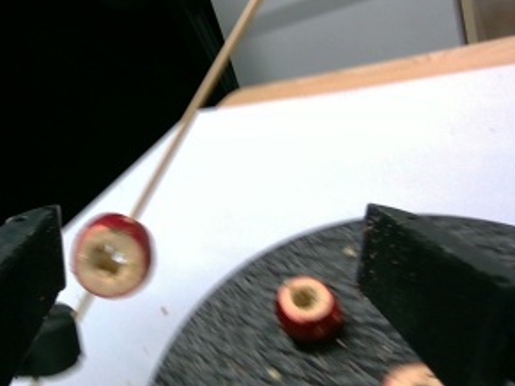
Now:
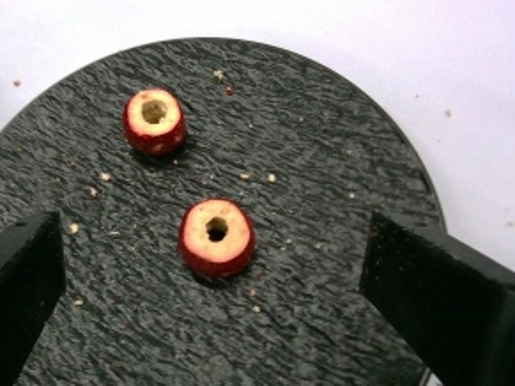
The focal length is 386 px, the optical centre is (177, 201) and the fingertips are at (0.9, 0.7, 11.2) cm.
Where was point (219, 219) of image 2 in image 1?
out of view
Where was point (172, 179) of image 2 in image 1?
[343, 360]
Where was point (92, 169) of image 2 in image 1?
[258, 369]
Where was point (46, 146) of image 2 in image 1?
[209, 358]
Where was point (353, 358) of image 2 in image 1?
out of view
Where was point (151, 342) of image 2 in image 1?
out of view
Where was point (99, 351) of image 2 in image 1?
out of view
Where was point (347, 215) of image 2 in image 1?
out of view
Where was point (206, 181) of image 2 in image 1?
[380, 355]
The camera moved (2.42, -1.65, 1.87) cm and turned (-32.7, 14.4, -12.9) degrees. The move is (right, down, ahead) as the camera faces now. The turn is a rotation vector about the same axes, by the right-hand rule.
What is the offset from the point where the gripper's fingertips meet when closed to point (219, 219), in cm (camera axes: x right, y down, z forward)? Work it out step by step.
Same point in image 1: out of view, so can't triangulate
Depth by eye: about 15.2 cm
Right of the camera = (x - centre x) * depth / focal length = (219 - 177) * 15.2 / 386 = 1.7 cm
Down from the camera = (y - centre y) * depth / focal length = (219 - 201) * 15.2 / 386 = 0.7 cm
Offset = (right, down, depth) - fingertips = (1.7, 0.7, 15.2) - (0.9, 0.7, 11.2) = (0.8, 0.0, 4.0) cm
Would the fingertips close on that exact spot? no
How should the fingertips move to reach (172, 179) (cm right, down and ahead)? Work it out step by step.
Same point in image 1: (343, 360)
Lens distortion: small
Corrected for the turn = (343, 360) rotated by (32.7, -14.4, 12.9) degrees = (218, 147)
Shift in x = 218 - 172 = 46 px
Pixels from centre = 218 - 177 = 41 px
Depth = (focal length * move right - pixels from centre * move ahead) / shift = (386 * 2.42 - 41 * 1.87) / 46 = (934.12 - 76.67) / 46 = 857.45 / 46 = 18.6 cm
Right of the camera = (x - centre x) * depth / focal length = (172 - 177) * 18.6 / 386 = -0.2 cm
Down from the camera = (y - centre y) * depth / focal length = (179 - 201) * 18.6 / 386 = -1.1 cm
Offset = (right, down, depth) - fingertips = (-0.2, -1.1, 18.6) - (0.9, 0.7, 11.2) = (-1.1, -1.8, 7.4) cm
Would the fingertips close on that exact spot? no
